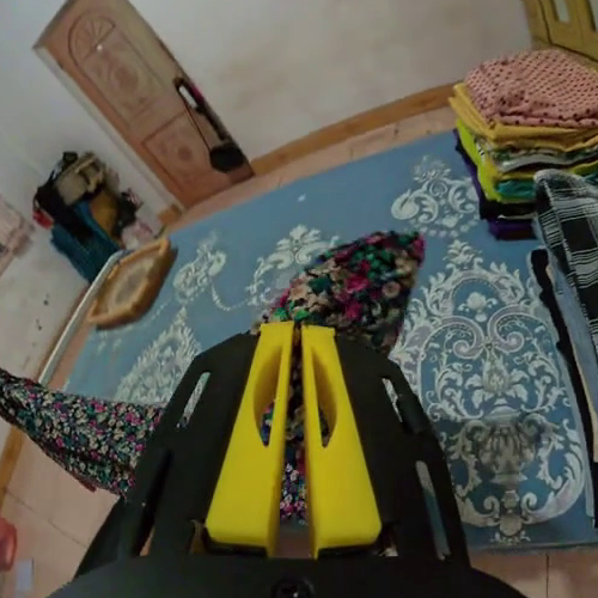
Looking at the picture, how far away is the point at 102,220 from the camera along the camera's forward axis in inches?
132.22

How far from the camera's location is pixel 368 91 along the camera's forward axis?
243.9cm

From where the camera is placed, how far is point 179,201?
3683 mm

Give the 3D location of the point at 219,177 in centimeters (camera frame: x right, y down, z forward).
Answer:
(-81.8, -127.2, 335.1)

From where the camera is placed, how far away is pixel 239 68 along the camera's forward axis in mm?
2470

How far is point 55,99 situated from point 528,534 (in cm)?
452.3

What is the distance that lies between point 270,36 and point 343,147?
108.9cm

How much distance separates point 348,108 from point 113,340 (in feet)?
8.143

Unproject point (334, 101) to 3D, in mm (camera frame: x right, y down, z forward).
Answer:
(293, -1651, 2557)

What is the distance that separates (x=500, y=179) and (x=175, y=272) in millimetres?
1262

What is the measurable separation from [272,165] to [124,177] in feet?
5.826

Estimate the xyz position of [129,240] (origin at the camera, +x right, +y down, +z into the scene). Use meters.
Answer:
(-1.928, -0.697, 3.560)

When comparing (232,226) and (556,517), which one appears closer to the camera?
(556,517)

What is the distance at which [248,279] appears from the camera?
109.2cm

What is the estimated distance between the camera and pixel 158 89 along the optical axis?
8.839ft

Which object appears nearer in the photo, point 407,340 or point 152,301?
point 407,340

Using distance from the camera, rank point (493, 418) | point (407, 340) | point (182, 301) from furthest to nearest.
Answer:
point (182, 301)
point (407, 340)
point (493, 418)

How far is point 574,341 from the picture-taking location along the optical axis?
1.201 ft

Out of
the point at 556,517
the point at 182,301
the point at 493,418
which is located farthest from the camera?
the point at 182,301

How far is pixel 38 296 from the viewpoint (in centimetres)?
319.0

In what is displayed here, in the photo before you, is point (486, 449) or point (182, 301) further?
point (182, 301)

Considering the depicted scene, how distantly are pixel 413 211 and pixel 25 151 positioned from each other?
4.643m

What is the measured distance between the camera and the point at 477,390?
0.525m
